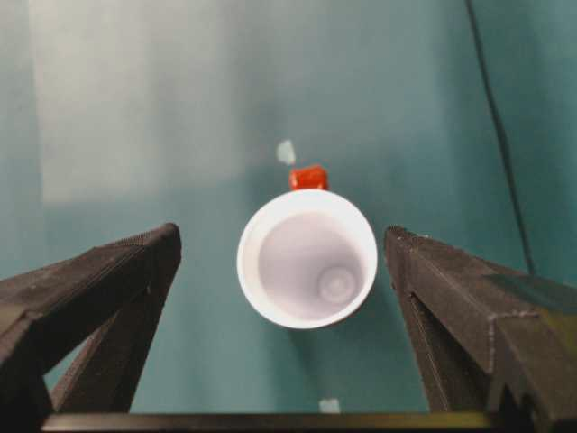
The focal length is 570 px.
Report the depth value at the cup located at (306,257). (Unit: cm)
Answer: 36.9
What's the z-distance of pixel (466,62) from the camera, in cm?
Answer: 41.8
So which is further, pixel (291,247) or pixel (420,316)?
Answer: pixel (291,247)
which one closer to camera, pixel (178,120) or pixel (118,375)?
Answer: pixel (118,375)
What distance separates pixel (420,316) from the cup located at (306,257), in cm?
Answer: 26.3
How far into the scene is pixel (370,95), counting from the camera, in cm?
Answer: 41.9
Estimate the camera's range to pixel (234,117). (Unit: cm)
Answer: 42.4
